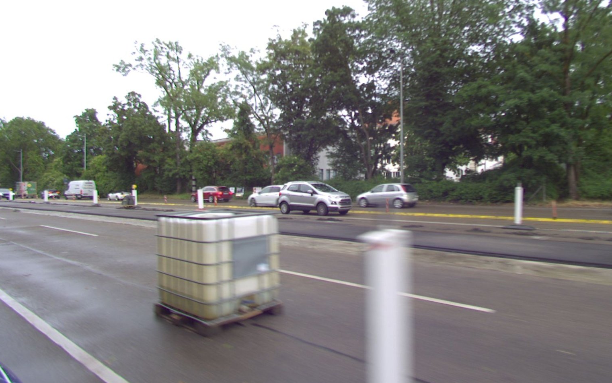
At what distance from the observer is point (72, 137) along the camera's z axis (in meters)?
68.4

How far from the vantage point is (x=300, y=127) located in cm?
3055

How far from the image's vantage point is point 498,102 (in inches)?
806

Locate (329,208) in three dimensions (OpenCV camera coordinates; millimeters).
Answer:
(1126, 769, 19189)

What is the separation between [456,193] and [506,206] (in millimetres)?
2899

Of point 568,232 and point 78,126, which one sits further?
point 78,126

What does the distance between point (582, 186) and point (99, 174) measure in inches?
2337

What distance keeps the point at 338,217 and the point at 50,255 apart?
38.7ft

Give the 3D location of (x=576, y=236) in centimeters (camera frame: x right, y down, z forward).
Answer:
(705, 114, 1012)

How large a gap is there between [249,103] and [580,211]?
2831cm

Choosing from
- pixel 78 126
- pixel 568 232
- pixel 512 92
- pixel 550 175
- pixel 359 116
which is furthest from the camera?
pixel 78 126

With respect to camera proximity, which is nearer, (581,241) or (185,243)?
(581,241)

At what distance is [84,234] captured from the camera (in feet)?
46.7

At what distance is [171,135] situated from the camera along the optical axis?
48502mm

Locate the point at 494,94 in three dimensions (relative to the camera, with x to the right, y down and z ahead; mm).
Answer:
(9946, -4971, 20516)

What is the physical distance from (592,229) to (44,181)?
89.4 metres

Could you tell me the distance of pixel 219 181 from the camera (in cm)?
4679

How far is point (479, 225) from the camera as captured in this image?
13.5m

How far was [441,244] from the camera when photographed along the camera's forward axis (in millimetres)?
9619

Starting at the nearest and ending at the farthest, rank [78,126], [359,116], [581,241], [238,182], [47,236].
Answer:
[581,241] < [47,236] < [359,116] < [238,182] < [78,126]

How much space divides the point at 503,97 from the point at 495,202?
582 cm

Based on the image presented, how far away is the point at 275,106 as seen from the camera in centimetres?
4061

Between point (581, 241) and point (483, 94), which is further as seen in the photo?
point (483, 94)
